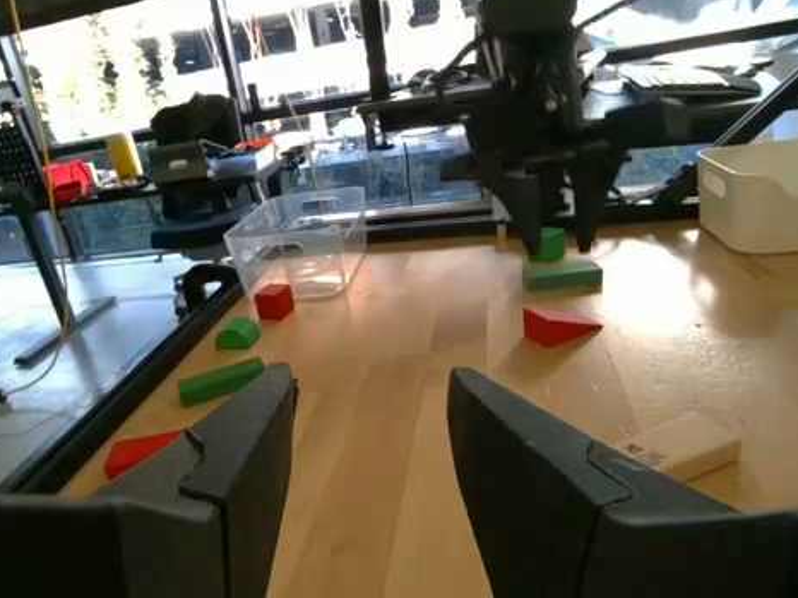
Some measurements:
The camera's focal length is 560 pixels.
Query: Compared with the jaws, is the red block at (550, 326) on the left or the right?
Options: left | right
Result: right
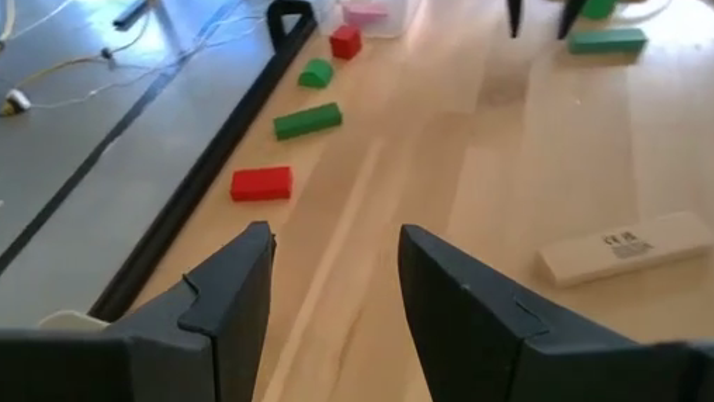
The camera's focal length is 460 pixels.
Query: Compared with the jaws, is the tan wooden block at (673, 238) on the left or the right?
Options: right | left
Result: right
